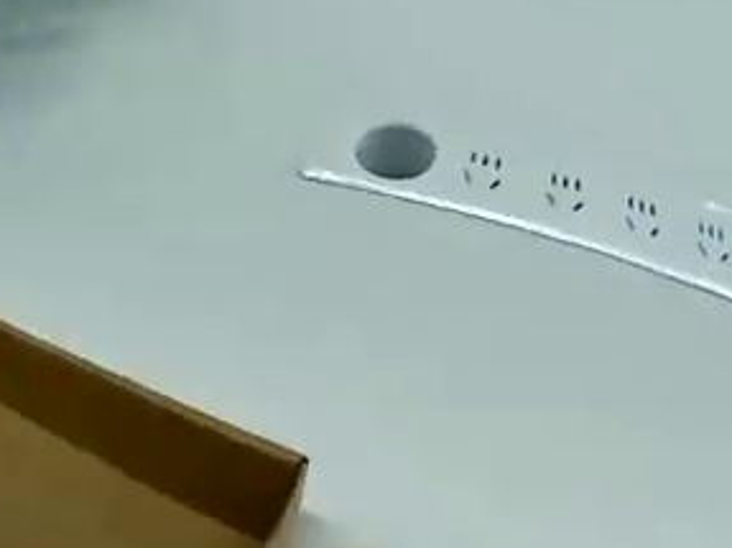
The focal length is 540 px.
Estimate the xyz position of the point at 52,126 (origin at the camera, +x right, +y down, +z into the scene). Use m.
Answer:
(-0.206, -0.106, 0.310)

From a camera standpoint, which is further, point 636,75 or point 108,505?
point 636,75

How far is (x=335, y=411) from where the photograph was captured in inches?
7.74

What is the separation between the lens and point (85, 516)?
149 mm

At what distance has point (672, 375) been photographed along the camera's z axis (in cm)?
20.1

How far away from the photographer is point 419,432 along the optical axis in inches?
7.55

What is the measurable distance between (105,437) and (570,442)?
0.554 ft

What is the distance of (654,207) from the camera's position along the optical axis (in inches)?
9.93

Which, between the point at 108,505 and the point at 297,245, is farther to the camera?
the point at 297,245

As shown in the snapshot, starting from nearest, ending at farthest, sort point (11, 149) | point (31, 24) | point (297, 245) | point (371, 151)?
point (297, 245)
point (371, 151)
point (11, 149)
point (31, 24)

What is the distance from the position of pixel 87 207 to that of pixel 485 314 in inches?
8.27

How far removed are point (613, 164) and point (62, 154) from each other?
32.3 centimetres

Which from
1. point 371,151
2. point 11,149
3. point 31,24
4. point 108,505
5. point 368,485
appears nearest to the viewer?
point 108,505

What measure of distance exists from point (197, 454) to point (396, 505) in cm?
7.3

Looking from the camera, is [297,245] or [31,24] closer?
[297,245]

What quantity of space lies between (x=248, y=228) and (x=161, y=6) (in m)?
0.284

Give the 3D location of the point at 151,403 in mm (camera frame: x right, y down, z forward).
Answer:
(-63, 39, 148)

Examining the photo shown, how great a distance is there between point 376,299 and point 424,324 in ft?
0.076

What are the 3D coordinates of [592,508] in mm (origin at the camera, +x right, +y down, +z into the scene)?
(88, 81, 173)

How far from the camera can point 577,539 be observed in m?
0.167

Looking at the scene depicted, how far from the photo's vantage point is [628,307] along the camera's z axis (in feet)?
0.721

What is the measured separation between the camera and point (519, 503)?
17.6 centimetres

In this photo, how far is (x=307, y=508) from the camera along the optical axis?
0.575 ft
